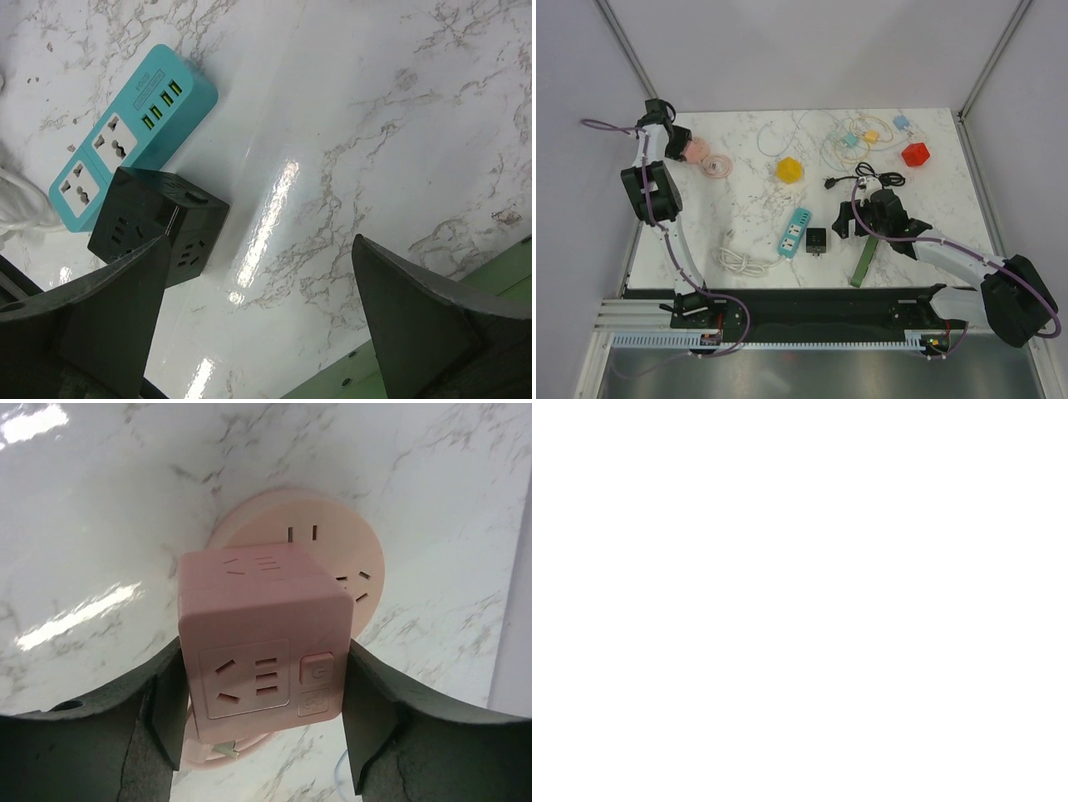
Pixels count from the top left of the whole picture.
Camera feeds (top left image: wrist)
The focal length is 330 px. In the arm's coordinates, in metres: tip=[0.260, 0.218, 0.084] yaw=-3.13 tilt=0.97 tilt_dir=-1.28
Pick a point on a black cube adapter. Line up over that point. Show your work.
Black cube adapter: pixel (158, 224)
Going straight down, the gripper lands at: (301, 236)
Gap right in the image ≈ -0.069 m
Gap up in the image ≈ 0.009 m
Image right, in the arm's axes = (cos(yaw), sin(yaw)) = (cos(-3.13), sin(-3.13)) = (-1.000, -0.012)
Image up, in the arm's axes = (-sin(yaw), cos(yaw)) = (0.012, -1.000)
Move = gap right × image right + gap up × image up = -0.069 × (-1.000, -0.012) + 0.009 × (0.012, -1.000) = (0.069, -0.008) m
New position = tip + move = (0.260, 0.218) + (0.069, -0.008) = (0.329, 0.210) m
Length of the move = √(0.069² + (-0.008)²) = 0.069 m
Lined up before moving (within 0.02 m)? 0.069 ≥ 0.02, so no
